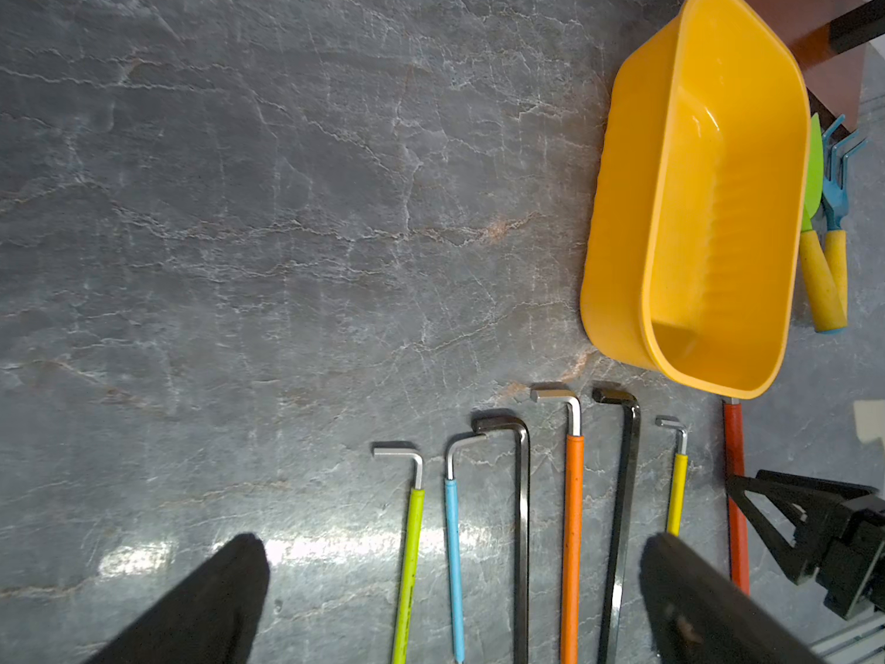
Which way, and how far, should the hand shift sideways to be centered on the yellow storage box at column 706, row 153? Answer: 227 millimeters to the right.
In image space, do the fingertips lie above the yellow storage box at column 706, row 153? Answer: No.
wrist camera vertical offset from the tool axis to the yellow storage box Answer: 61 millimeters up.
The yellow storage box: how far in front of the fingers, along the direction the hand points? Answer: 312 millimeters.
